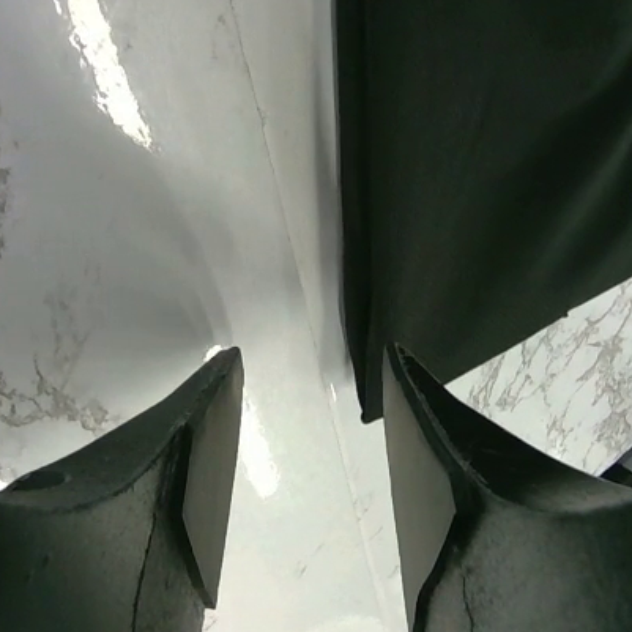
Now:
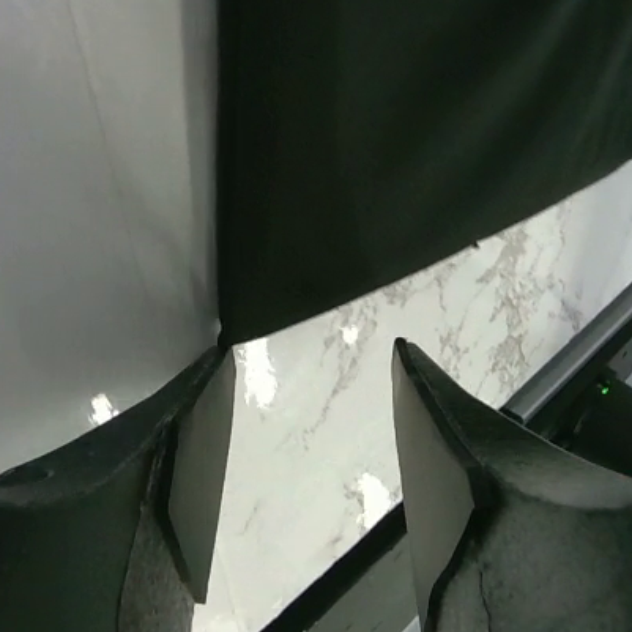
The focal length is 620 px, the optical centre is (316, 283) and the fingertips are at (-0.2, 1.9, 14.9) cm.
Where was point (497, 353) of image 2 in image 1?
[601, 427]
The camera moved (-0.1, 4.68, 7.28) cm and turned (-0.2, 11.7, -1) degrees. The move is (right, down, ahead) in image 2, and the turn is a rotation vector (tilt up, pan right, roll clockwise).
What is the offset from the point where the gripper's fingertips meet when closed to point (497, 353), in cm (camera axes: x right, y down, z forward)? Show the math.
Match in image 1: (601, 427)
Lens distortion: small
Corrected for the turn = (601, 427) rotated by (0.2, -11.7, 1) degrees = (457, 419)
Disparity in y = 419 - 353 = 66 px
Pixels from centre = 419 - 283 = 136 px
Depth = (focal length * move down - pixels from centre * move ahead) / disparity = (620 * 4.68 - 136 * 7.28) / 66 = (2901.6 - 990.08) / 66 = 1911.52 / 66 = 29.0 cm
Right of the camera = (x - centre x) * depth / focal length = (497 - 316) * 29.0 / 620 = 8.5 cm
Down from the camera = (y - centre y) * depth / focal length = (353 - 283) * 29.0 / 620 = 3.3 cm
Offset = (right, down, depth) - fingertips = (8.5, 3.3, 29.0) - (-0.2, 1.9, 14.9) = (8.7, 1.4, 14.1) cm
Would closing now pinch that exact spot? no
